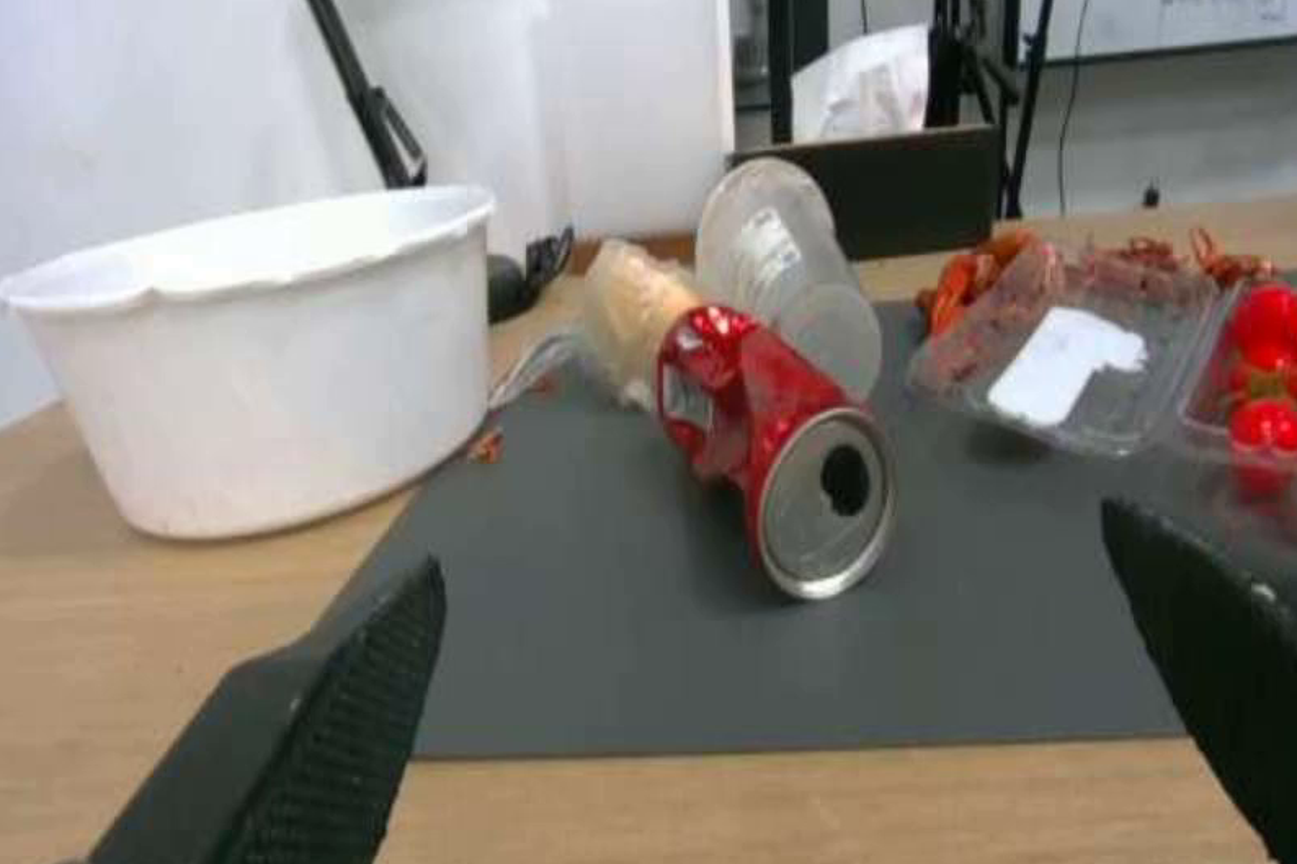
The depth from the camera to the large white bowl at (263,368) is 33.3 cm.
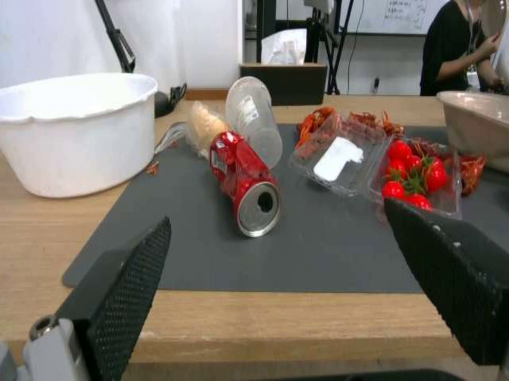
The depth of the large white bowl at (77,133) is 31.1 cm.
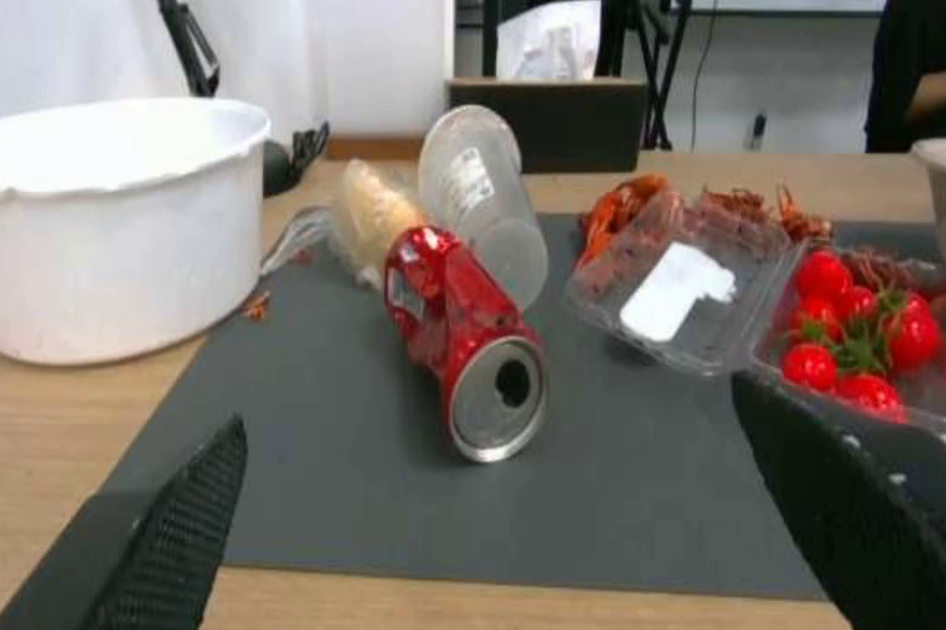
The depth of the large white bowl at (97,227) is 32.7 cm.
